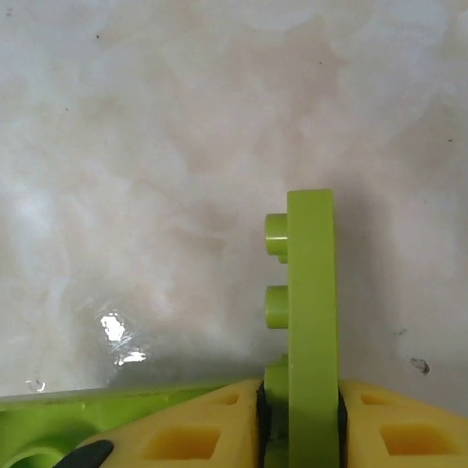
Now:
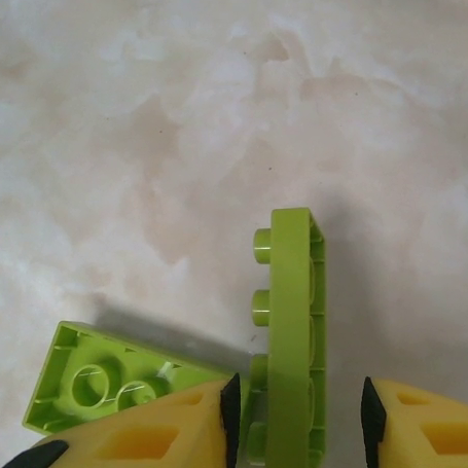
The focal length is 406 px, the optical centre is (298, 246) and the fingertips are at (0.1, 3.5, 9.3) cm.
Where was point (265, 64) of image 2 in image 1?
[462, 14]
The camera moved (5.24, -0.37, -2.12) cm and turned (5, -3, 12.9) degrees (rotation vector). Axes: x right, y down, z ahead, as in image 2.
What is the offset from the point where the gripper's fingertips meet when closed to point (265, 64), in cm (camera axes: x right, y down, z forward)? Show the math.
In image 1: (462, 14)
Lens distortion: small
Corrected for the turn = (462, 14) rotated by (-5, 3, -12.9) degrees = (428, 23)
Parallax in x = 428 - 265 = 163 px
Pixels from centre = 428 - 298 = 130 px
Depth = (focal length * move right - pixels from centre * move ahead) / parallax = (406 * 5.24 - 130 * (-2.12)) / 163 = (2127.44 - (-275.6)) / 163 = 2403.04 / 163 = 14.7 cm
Right of the camera = (x - centre x) * depth / focal length = (265 - 298) * 14.7 / 406 = -1.2 cm
Down from the camera = (y - centre y) * depth / focal length = (64 - 246) * 14.7 / 406 = -6.6 cm
From the fingertips = (right, down, depth) - fingertips = (-1.2, -6.6, 14.7) - (0.1, 3.5, 9.3) = (-1.3, -10.1, 5.4) cm
Between the fingers? no
